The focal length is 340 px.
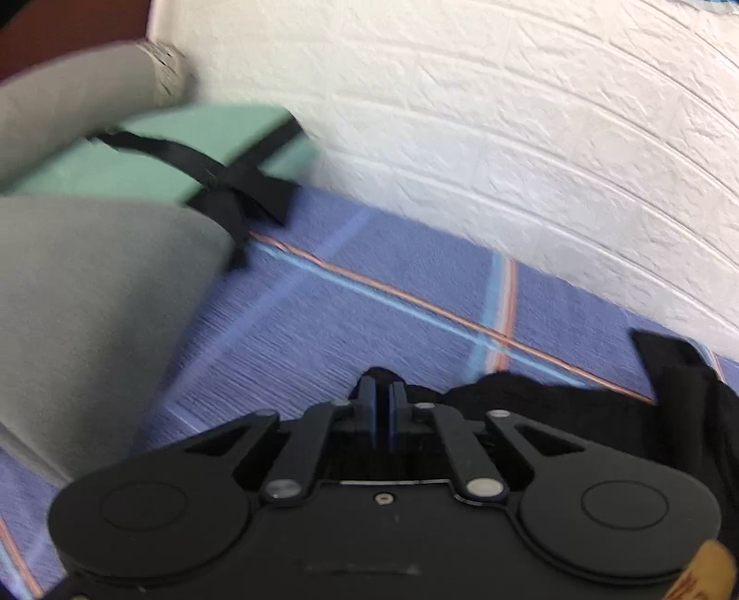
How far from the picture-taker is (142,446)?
14.1cm

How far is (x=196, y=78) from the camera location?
405mm

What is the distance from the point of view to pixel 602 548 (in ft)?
0.116

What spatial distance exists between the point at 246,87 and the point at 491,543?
532mm

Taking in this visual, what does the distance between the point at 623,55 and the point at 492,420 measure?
15.44 inches

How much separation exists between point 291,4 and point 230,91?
0.526 feet

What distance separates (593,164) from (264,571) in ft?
1.391

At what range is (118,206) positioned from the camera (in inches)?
7.41

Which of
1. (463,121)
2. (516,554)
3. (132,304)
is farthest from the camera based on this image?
(463,121)

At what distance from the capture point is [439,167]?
389 mm

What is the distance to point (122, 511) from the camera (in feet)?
0.136

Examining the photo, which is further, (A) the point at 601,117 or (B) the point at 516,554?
(A) the point at 601,117

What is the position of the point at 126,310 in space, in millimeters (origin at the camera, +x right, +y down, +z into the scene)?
(-127, 6, 147)

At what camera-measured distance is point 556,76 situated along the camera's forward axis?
0.895 feet

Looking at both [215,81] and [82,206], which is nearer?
[82,206]

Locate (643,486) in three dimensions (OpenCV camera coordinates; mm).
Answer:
(55, 38, 46)

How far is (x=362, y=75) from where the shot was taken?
13.87 inches

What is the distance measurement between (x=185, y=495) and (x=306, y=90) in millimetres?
452

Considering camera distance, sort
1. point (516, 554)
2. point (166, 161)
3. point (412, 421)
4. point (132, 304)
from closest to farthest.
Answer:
point (516, 554)
point (412, 421)
point (132, 304)
point (166, 161)

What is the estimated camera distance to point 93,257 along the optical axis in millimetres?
150

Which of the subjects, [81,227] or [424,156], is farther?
[424,156]

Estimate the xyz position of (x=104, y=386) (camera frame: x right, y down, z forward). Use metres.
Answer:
(-0.124, 0.040, 0.121)

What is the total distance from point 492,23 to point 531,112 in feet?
0.356
